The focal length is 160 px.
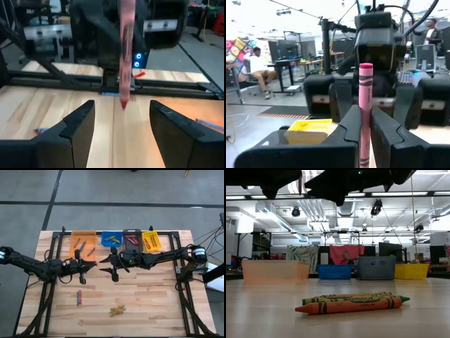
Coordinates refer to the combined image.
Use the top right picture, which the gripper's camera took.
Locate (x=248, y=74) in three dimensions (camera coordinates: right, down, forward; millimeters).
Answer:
(-2630, -274, 4799)

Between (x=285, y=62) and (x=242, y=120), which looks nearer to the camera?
(x=242, y=120)

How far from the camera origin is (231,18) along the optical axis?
5020 mm

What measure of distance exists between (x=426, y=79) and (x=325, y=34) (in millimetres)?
998

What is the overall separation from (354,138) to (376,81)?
143mm

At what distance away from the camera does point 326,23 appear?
1072 millimetres

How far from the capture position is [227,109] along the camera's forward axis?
3.747m

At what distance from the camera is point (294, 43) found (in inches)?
191.95

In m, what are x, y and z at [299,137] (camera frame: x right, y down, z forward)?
(-0.127, 0.179, 0.528)

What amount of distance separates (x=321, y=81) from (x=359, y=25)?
98 millimetres

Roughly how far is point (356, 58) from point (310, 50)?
5.294 meters

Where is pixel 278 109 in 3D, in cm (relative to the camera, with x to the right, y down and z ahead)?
(-128.8, 55.7, 347.0)

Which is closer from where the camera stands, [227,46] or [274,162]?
[274,162]

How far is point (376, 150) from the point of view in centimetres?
7.6

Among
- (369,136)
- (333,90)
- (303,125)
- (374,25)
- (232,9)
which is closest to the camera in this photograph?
(369,136)

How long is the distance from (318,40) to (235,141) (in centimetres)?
385.2

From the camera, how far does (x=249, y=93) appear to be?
4.930 metres

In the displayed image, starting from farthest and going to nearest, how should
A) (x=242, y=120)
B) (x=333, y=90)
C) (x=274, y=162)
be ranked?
(x=242, y=120) > (x=333, y=90) > (x=274, y=162)

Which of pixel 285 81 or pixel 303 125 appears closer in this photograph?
pixel 303 125

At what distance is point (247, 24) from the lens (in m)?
5.207

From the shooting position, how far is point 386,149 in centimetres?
6.2

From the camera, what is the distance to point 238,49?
15.870 ft

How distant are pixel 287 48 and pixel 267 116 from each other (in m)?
2.407
